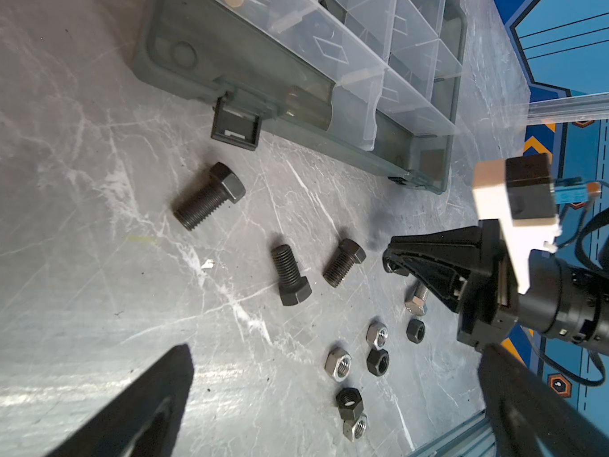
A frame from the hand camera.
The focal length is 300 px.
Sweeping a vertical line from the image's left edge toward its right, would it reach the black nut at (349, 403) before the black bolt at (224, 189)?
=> no
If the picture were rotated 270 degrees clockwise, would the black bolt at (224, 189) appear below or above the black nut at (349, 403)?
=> below
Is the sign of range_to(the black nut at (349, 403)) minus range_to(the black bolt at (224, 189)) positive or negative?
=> positive
